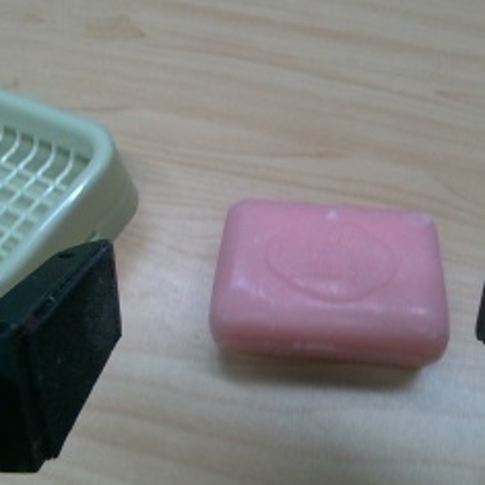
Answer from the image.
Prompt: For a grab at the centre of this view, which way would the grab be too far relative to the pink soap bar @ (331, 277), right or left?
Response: left

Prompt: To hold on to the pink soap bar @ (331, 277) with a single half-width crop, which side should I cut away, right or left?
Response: left

